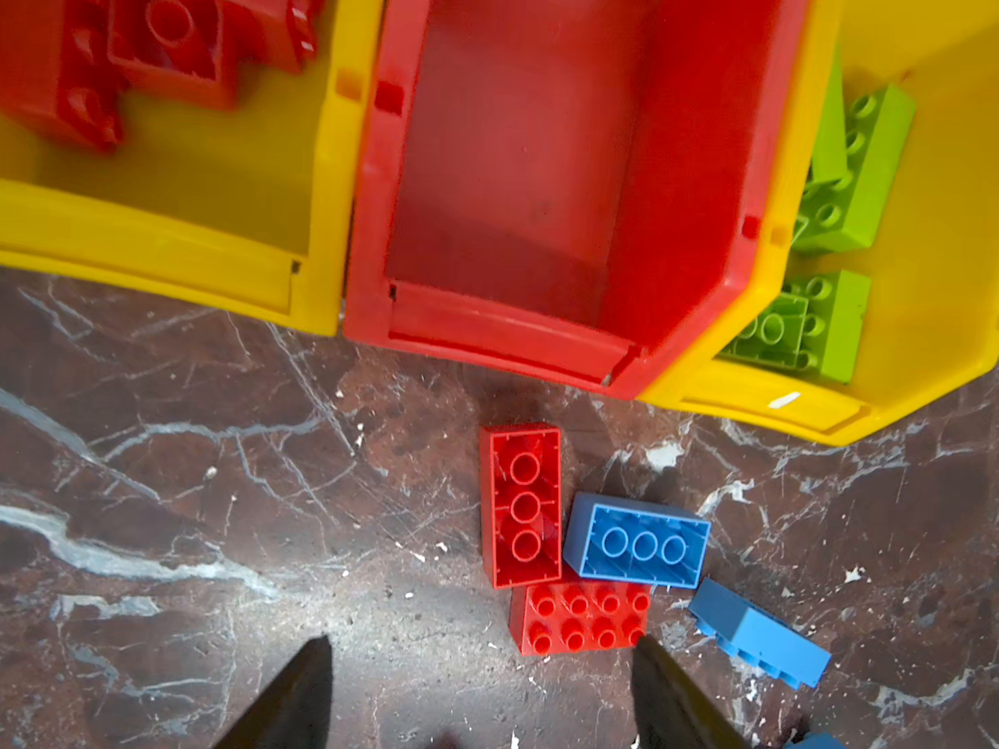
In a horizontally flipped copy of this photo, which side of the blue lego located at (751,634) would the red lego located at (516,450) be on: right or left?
right
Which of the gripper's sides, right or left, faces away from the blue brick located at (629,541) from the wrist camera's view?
left
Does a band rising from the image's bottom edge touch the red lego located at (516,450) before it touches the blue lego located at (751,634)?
no
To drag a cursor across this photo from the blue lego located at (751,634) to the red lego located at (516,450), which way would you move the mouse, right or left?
left
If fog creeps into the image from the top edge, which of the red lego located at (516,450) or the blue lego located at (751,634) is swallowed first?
the red lego
